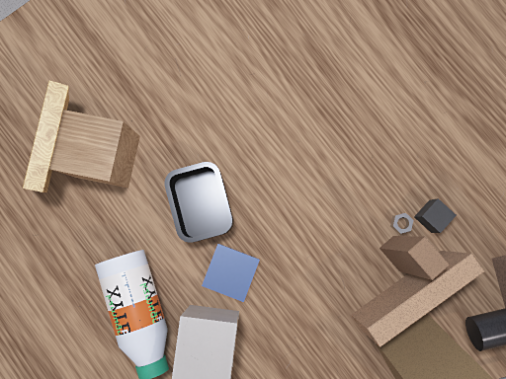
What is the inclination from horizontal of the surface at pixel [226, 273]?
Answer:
0 degrees
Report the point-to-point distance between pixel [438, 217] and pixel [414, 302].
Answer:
10.0 centimeters
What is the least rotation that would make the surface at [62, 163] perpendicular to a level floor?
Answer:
90 degrees
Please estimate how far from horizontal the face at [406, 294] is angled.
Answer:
89 degrees
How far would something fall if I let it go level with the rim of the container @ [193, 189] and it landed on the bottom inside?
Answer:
3.3 centimeters
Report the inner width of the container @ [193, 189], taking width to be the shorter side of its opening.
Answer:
4.6 centimeters
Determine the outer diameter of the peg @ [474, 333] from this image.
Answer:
3.2 centimeters
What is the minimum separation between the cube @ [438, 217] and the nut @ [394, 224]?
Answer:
0.5 centimeters
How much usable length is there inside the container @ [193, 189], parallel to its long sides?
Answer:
6.4 centimeters
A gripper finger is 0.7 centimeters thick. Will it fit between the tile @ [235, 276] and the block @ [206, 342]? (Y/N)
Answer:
Y
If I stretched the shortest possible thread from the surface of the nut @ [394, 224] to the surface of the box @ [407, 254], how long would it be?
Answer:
0.5 centimeters
